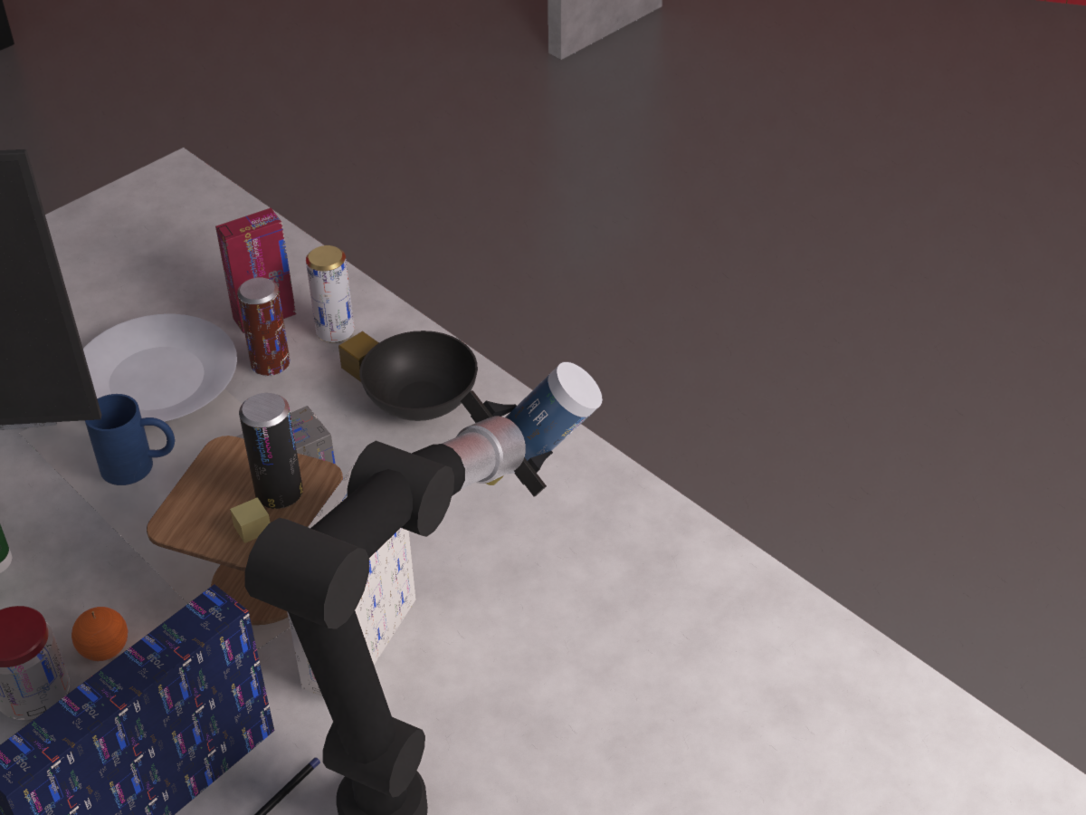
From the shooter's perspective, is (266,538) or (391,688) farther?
(391,688)

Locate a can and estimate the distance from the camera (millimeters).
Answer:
(330, 293), 2096 millimeters

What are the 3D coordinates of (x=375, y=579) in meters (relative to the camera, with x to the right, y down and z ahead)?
(-0.181, 0.185, 1.693)

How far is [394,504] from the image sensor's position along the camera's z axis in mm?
1399

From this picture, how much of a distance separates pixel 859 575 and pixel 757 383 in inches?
20.29

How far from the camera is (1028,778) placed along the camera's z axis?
1.647 m

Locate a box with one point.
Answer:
(255,257)

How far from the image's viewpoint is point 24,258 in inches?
66.73

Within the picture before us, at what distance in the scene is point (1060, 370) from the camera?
3.136 m

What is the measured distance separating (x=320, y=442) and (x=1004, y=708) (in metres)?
1.282

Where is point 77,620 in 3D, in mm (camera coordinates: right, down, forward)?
(-520, 238, 1750)

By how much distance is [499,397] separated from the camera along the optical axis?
2078mm

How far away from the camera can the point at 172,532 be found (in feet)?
5.616

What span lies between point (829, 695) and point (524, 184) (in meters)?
2.095

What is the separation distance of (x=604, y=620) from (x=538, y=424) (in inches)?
11.50

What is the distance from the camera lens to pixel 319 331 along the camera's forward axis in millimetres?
2150

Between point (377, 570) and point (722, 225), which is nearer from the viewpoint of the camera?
point (377, 570)

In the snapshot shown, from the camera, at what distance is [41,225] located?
1.667 meters

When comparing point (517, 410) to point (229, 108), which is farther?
point (229, 108)
